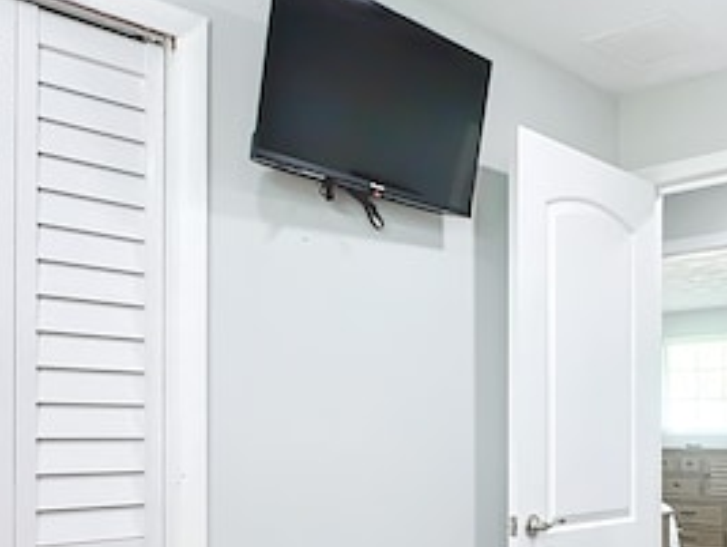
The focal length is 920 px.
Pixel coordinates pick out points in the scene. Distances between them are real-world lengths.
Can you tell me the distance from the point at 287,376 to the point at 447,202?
69cm

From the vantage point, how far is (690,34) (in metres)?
2.83

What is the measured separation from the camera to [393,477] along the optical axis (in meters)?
2.44

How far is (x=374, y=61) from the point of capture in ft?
7.79

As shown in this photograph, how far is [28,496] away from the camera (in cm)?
187

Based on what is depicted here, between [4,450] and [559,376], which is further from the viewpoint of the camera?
[559,376]

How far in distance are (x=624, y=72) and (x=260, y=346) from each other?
5.63 feet

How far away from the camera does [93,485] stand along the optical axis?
1964mm

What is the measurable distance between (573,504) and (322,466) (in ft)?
2.81

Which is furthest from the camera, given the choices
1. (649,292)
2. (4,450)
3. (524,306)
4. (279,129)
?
(649,292)

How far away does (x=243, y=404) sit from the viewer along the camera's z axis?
2166mm

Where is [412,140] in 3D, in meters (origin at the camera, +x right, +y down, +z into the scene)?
(0.14, -0.34, 2.48)

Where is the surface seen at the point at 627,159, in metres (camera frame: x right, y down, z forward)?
(0.97, -0.41, 3.35)

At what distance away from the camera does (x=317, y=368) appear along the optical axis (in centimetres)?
232

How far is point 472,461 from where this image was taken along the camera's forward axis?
2.66 metres

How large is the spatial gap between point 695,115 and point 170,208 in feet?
6.24

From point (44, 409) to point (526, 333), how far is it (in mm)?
1286

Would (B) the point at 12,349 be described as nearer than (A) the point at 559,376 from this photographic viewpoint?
Yes

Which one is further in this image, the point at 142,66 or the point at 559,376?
the point at 559,376

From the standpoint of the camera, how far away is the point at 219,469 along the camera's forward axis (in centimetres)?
210

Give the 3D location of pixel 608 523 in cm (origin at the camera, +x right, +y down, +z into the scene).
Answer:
(79, 80, 279)

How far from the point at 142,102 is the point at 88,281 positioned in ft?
1.37

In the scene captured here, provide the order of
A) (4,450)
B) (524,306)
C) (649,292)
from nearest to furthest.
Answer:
(4,450), (524,306), (649,292)
